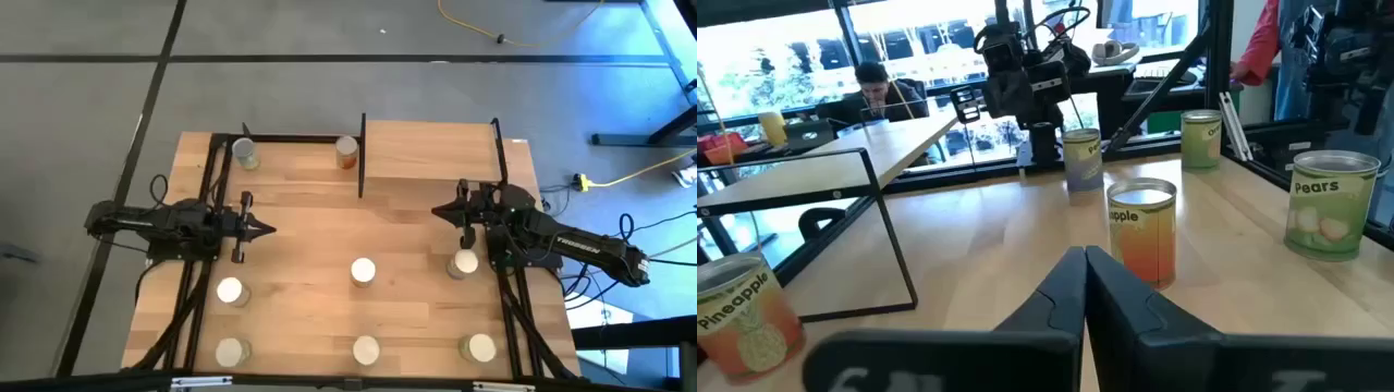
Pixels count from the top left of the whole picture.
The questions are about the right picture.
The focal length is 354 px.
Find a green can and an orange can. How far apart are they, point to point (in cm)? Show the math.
Green can: pixel (1330, 205), depth: about 34.0 cm
Orange can: pixel (737, 316), depth: about 29.6 cm
Gap in the image plane: about 54.7 cm
Depth gap = 34.0 - 29.6 = 4.4 cm
Straight-line distance = sqrt(gap in the image plane^2 + depth gap^2) = sqrt(54.7^2 + 4.4^2) = 54.9 cm
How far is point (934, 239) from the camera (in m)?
0.530
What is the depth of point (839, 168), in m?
0.395
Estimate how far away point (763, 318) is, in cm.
31.2
